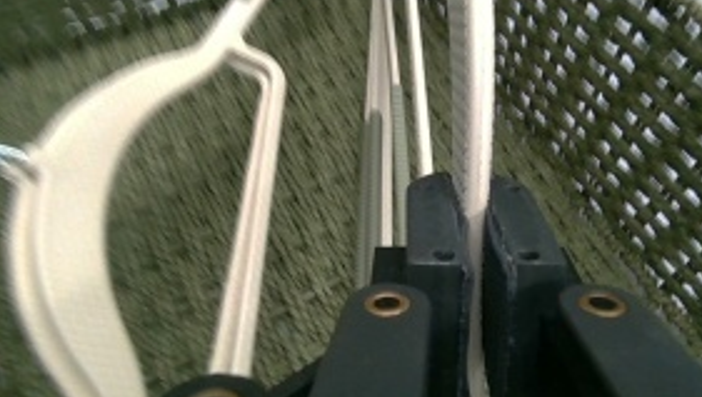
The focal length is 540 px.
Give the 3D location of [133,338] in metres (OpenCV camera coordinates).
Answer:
(-0.083, 0.054, 0.220)

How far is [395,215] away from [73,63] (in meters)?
0.180

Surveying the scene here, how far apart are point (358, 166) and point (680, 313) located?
0.160 meters

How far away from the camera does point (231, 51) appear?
22.3 cm

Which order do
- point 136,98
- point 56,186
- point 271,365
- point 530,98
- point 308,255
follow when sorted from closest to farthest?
point 56,186, point 136,98, point 271,365, point 308,255, point 530,98

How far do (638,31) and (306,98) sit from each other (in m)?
0.159

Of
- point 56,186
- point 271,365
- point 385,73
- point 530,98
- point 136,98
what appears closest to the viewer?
point 56,186

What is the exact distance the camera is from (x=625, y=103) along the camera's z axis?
204 millimetres

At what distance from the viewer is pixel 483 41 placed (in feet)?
0.284

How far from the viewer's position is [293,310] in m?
0.226

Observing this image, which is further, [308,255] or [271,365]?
[308,255]

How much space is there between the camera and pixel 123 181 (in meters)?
0.253

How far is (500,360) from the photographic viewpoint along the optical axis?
79 mm

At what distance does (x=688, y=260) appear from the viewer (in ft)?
0.687

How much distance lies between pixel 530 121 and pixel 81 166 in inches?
7.91

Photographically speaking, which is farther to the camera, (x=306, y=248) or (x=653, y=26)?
(x=306, y=248)

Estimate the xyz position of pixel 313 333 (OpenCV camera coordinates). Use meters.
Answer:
(-0.014, 0.054, 0.222)

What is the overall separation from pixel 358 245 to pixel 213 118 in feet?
0.320

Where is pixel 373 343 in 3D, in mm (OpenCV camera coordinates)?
(3, 17, 64)

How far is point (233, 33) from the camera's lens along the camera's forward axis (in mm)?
226

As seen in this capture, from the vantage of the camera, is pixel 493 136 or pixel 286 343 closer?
pixel 286 343

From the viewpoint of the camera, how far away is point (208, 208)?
0.248 meters

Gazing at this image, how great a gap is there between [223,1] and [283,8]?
0.033m
